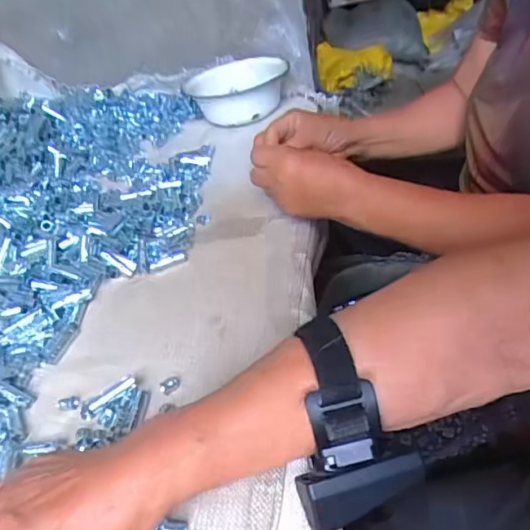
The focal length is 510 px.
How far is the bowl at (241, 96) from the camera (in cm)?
85.5
